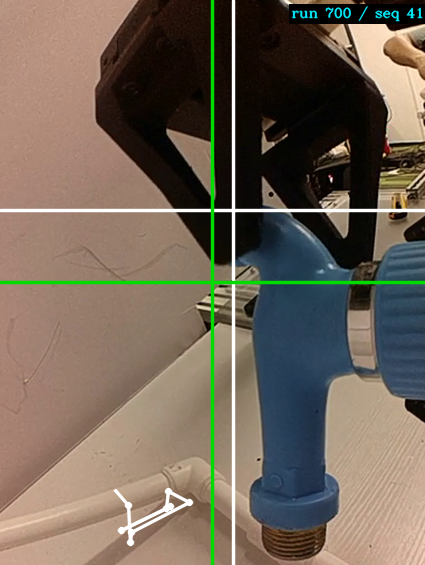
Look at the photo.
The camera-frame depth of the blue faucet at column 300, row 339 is 8.6 cm.
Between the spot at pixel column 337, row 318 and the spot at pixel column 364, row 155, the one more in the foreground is the spot at pixel column 337, row 318.
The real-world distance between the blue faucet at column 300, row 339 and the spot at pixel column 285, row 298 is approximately 1.1 cm.
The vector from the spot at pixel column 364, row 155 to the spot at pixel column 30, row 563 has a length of 48.0 cm.
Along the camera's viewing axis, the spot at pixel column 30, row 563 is 30.9 cm out.
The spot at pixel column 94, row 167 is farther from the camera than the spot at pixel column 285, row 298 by 41.7 cm.
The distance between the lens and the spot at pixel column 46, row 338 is 47.7 cm.
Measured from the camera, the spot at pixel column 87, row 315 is 51.7 cm away.
